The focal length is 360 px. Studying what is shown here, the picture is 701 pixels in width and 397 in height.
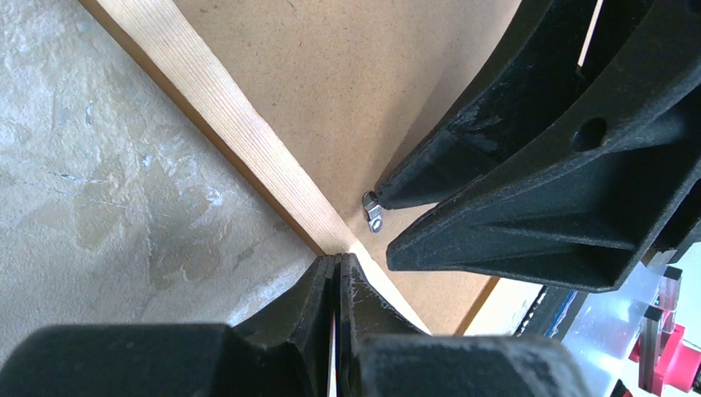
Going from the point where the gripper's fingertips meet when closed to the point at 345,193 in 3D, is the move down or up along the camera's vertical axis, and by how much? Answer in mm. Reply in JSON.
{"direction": "up", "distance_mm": 29}

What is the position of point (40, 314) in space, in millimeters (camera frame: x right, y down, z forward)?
(-94, 34, 105)

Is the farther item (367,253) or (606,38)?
(367,253)

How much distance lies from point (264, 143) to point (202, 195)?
0.100 ft

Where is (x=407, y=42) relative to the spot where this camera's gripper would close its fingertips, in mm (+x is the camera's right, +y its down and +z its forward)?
(30, -94, 5)

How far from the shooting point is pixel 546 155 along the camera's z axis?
0.311 feet

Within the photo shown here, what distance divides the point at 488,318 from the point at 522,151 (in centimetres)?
19.5

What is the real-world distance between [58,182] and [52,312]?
0.040m

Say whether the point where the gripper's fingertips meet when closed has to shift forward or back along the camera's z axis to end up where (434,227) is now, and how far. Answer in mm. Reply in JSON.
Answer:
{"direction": "back", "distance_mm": 28}

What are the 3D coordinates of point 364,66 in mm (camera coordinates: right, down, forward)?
(3, -55, 143)

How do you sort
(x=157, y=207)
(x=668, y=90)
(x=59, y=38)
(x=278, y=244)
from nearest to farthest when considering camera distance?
(x=668, y=90), (x=59, y=38), (x=157, y=207), (x=278, y=244)

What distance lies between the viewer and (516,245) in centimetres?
12.6

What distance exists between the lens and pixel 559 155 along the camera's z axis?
0.302 feet

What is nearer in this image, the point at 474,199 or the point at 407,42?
the point at 474,199

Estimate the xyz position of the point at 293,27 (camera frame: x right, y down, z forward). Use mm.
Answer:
(-22, -60, 121)

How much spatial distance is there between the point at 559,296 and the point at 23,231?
43.3cm

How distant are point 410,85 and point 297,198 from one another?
0.075 meters

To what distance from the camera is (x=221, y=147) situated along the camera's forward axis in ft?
0.394

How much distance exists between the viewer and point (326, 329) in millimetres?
104

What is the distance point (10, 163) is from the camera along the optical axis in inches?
3.67

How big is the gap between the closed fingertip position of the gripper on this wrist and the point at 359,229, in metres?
0.022

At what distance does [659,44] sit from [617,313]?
652 millimetres

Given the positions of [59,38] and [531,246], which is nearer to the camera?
[59,38]

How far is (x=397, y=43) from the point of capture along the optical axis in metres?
0.150

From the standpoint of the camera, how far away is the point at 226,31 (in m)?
0.109

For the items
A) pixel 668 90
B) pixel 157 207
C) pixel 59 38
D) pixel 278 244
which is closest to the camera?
pixel 668 90

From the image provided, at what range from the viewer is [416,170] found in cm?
14.8
